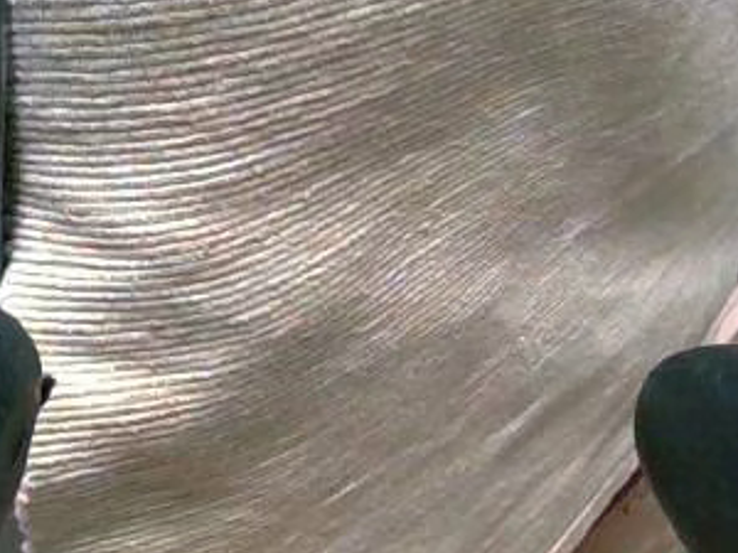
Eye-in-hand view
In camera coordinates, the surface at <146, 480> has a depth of 16.0cm.
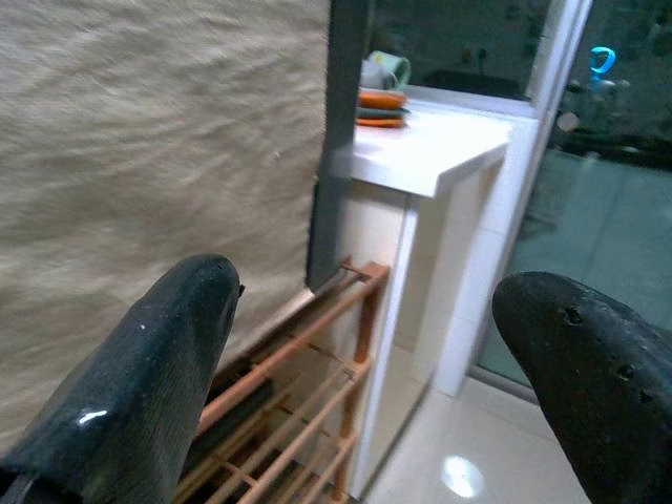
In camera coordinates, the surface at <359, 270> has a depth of 61.0cm.
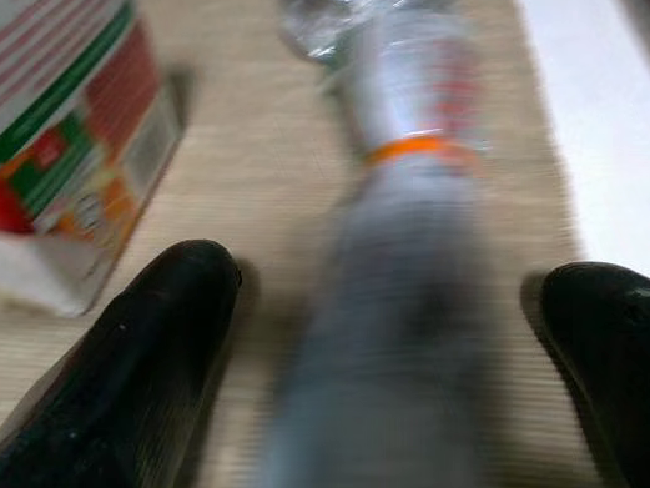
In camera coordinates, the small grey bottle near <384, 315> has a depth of 8.3cm.
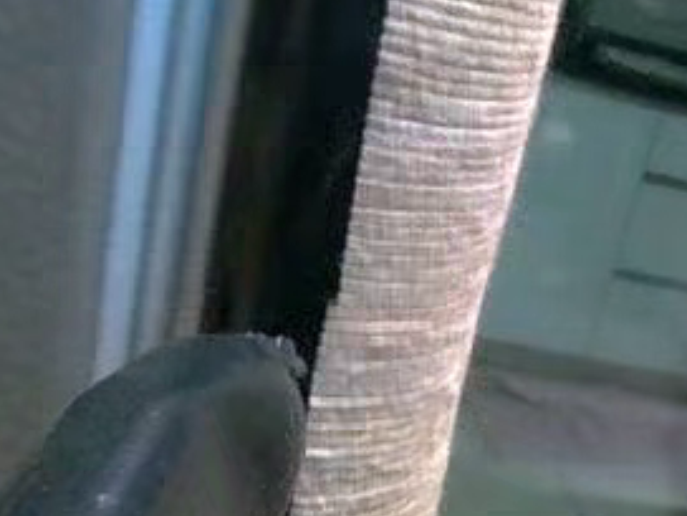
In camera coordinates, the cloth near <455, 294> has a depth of 11.6cm.
